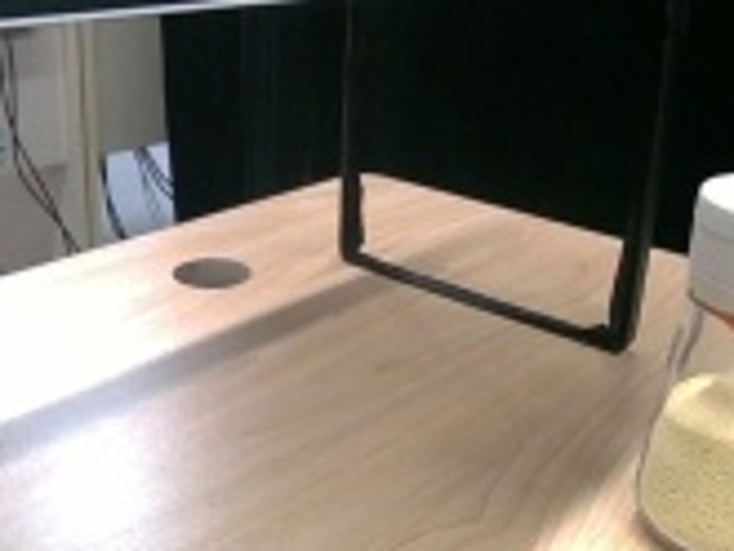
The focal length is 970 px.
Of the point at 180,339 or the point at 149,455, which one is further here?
the point at 180,339

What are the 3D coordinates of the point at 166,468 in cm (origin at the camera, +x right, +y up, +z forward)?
(-10.0, -9.6, 47.8)

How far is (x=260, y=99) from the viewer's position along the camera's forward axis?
5.193ft

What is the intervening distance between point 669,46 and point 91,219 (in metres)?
1.638

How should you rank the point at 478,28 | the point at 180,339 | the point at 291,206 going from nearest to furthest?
the point at 180,339 → the point at 291,206 → the point at 478,28

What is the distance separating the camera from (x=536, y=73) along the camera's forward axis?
1.337 m

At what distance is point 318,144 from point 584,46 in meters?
0.521

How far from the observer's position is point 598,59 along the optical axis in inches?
50.20

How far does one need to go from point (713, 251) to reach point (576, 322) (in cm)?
28.0

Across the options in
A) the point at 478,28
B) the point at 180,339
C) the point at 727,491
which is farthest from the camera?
the point at 478,28

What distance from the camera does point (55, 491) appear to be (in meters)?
0.453

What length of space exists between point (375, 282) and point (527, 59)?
701 mm

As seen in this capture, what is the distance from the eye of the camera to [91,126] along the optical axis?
1910 mm

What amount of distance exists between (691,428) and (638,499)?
0.056m

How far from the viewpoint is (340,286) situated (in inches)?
29.00

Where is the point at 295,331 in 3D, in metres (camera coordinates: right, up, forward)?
(-0.049, -0.037, 0.652)

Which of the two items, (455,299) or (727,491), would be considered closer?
(727,491)

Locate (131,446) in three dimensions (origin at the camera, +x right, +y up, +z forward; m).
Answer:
(-0.122, -0.088, 0.495)

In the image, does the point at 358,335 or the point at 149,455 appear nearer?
the point at 149,455

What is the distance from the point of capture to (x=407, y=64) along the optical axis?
1482 mm

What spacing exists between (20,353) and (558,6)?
0.936 meters

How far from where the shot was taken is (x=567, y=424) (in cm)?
54.4

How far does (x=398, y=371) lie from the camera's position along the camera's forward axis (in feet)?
1.966
